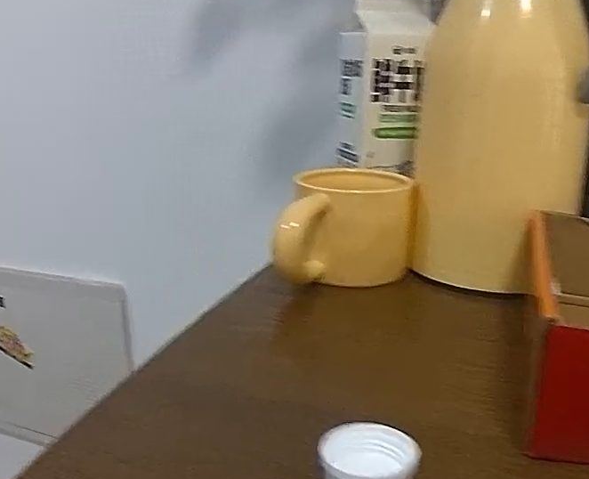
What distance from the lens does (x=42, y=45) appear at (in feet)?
3.04

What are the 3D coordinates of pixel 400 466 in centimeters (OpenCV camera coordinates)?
(4.2, 9.3, 25.9)

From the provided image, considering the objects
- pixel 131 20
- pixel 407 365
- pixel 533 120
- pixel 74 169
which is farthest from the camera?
pixel 74 169

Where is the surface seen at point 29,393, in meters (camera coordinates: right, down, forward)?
(-0.481, 0.247, 1.098)

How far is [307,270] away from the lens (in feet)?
1.63

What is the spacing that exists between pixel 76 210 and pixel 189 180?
20.9cm

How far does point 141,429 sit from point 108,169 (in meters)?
0.67

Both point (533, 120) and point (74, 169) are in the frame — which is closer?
point (533, 120)

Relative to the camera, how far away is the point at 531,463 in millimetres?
282

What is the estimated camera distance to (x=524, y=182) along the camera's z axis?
1.544 feet

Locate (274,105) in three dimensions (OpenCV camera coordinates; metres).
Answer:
(-0.029, -0.165, 0.812)

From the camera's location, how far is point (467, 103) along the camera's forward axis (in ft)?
1.56

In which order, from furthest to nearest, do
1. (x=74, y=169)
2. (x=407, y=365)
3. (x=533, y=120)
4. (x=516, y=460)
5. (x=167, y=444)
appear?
(x=74, y=169) > (x=533, y=120) > (x=407, y=365) > (x=167, y=444) > (x=516, y=460)

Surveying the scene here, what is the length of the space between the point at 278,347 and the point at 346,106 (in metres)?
0.29

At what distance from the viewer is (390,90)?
57.2 cm

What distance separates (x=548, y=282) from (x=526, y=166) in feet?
0.59

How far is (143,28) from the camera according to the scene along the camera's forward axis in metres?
0.86

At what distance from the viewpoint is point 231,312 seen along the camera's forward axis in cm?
46.4

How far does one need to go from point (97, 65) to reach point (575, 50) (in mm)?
666

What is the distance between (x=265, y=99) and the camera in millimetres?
814

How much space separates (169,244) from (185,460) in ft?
2.10

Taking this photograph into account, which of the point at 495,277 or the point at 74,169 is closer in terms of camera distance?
the point at 495,277

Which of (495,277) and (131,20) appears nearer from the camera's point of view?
(495,277)
